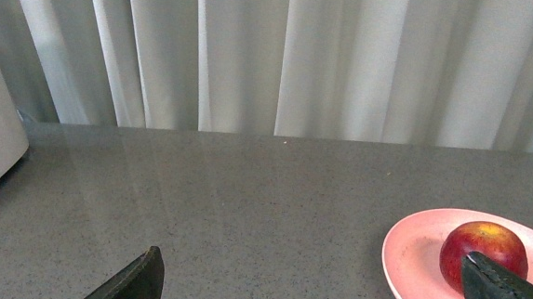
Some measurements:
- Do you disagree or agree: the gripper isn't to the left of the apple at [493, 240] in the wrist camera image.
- disagree
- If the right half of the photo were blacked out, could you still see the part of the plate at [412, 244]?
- no
